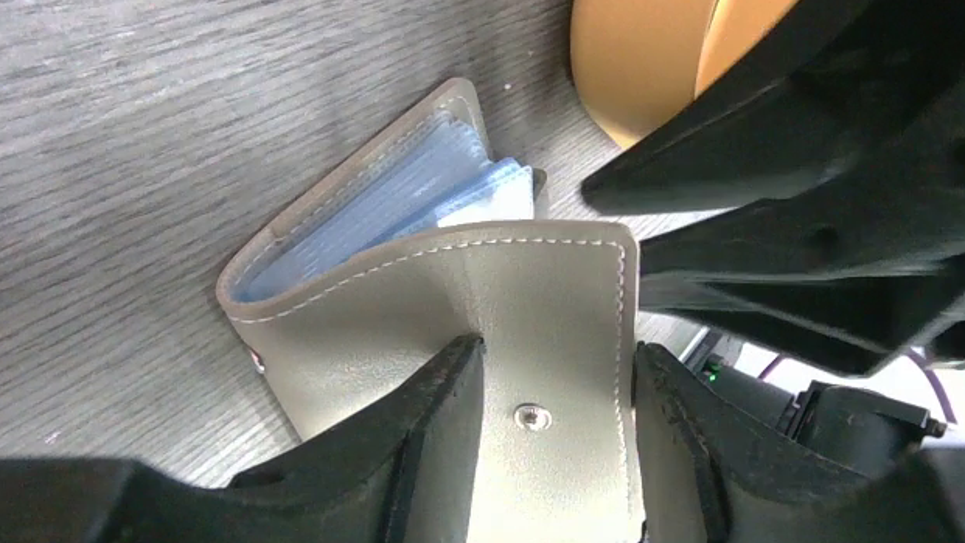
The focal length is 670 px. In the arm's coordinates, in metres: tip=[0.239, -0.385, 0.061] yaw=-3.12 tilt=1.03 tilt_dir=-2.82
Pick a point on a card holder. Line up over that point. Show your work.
Card holder: at (522, 280)
Spot straight below the gripper: (554, 349)
Error right in the picture: about -0.012 m
Error up in the picture: about 0.027 m
Picture right, in the arm's axes = (cos(yaw), sin(yaw)) = (cos(-3.12), sin(-3.12)) = (-1.000, -0.022)
Picture up, in the arm's axes = (-sin(yaw), cos(yaw)) = (0.022, -1.000)
Move = error right * picture right + error up * picture up = -0.012 * (-1.000, -0.022) + 0.027 * (0.022, -1.000) = (0.013, -0.027) m
New position = tip + move = (0.239, -0.385) + (0.013, -0.027) = (0.252, -0.412) m
Length of the move = sqrt(0.013^2 + (-0.027)^2) = 0.030 m
Lined up already (within 0.02 m)? 0.030 >= 0.02, so no
